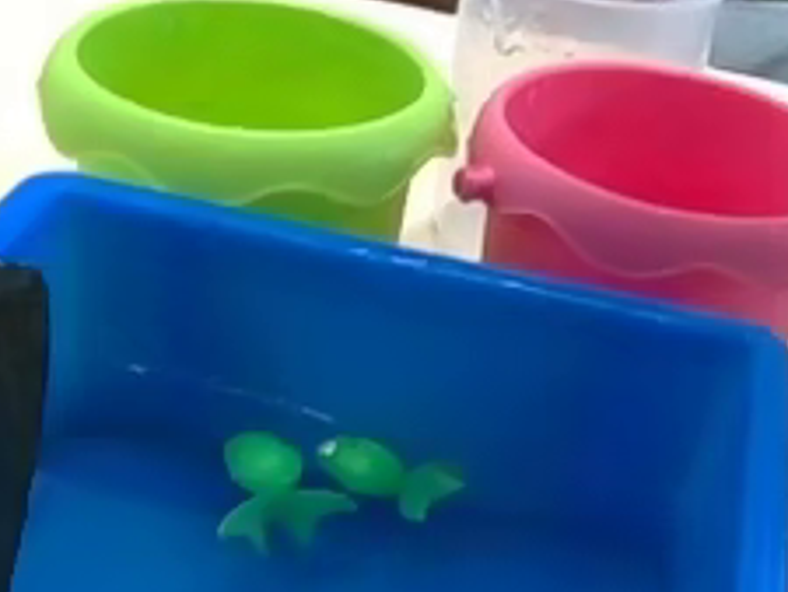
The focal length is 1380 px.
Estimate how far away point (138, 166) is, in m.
0.358
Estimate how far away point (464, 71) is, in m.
0.535
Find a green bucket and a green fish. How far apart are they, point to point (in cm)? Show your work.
Green bucket: at (197, 68), depth ~ 44.3 cm
Green fish: at (358, 467), depth ~ 35.5 cm
Gap across the image ~ 13.5 cm
Depth gap = 44.3 - 35.5 = 8.8 cm
Total distance = sqrt(gap across the image**2 + depth gap**2) = sqrt(13.5**2 + 8.8**2) = 16.1 cm
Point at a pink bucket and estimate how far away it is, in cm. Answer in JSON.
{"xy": [586, 190], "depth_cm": 35.8}
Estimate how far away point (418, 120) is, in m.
0.379
